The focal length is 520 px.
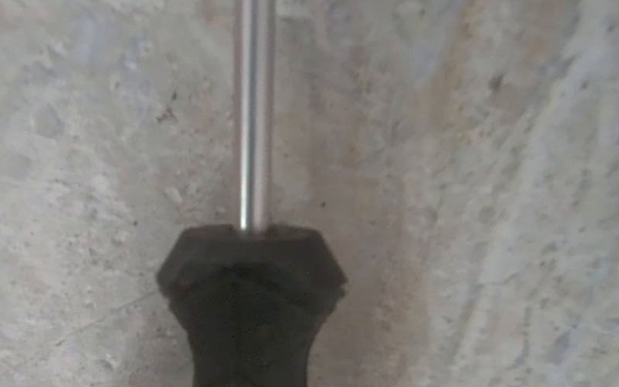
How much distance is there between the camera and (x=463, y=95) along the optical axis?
0.310ft

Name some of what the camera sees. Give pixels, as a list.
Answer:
- screwdriver (247, 378)

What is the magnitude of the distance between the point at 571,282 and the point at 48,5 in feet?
0.329

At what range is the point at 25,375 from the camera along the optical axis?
3.69 inches

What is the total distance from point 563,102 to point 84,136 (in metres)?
0.080

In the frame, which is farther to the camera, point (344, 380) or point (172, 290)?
point (344, 380)

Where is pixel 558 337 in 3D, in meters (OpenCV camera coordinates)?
(0.045, 0.025, 0.100)

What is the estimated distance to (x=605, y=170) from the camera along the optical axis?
0.097m

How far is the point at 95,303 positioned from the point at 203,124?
37mm

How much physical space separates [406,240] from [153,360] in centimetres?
5.2

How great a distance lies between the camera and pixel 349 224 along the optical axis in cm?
9.5

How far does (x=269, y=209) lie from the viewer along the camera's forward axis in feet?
0.307

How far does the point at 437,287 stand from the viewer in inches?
3.83

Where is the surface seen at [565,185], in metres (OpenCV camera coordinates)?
(0.042, 0.000, 0.097)

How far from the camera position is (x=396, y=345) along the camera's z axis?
9.8cm

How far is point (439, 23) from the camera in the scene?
93 millimetres

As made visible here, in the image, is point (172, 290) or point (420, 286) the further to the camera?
point (420, 286)
